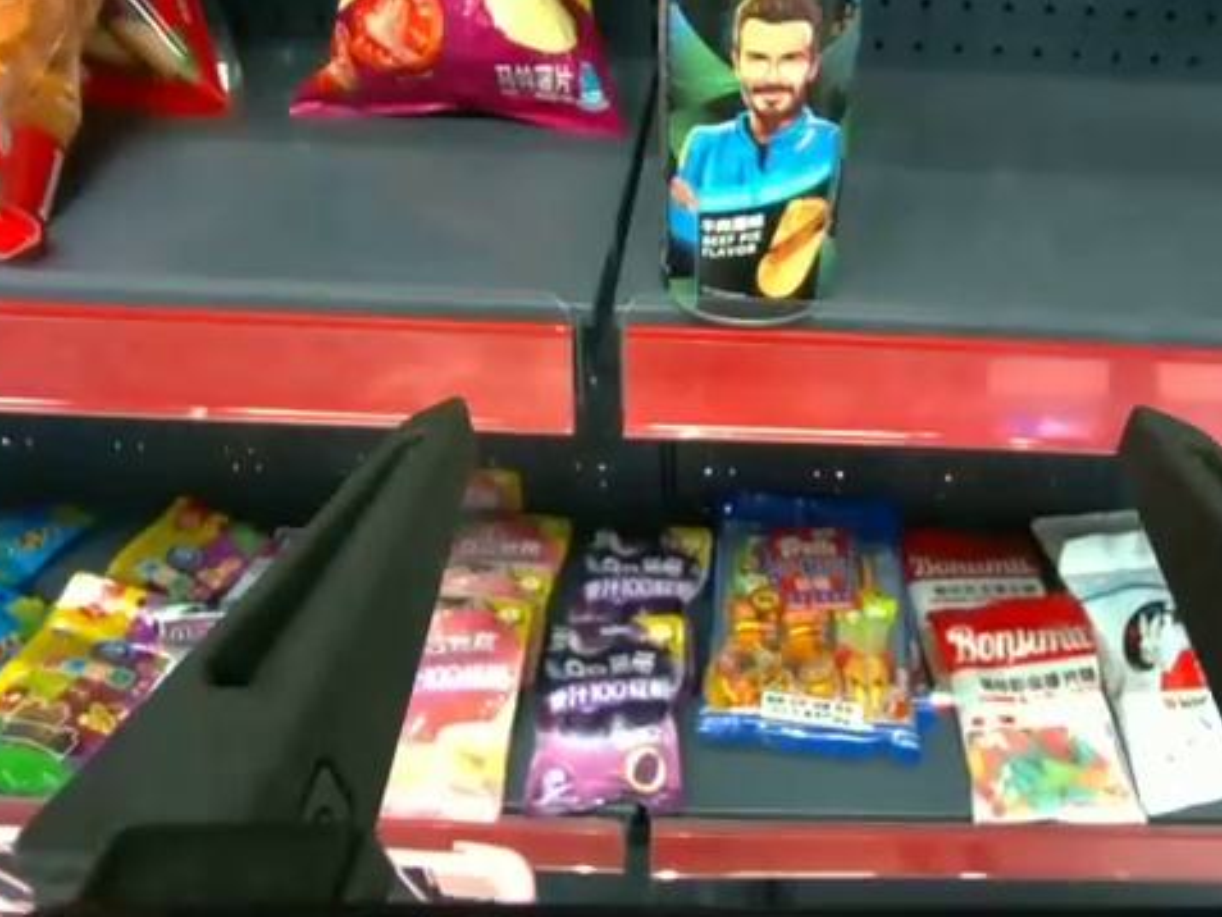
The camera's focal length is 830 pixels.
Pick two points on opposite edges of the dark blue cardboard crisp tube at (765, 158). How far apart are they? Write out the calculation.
Actual size ≈ 5.8 cm
Edges: (664, 157), (840, 160)
Size in pixels = √((840 - 664)² + (160 - 157)²) = 176 px
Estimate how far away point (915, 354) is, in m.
0.300
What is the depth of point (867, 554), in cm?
72.4
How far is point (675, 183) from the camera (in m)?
0.278
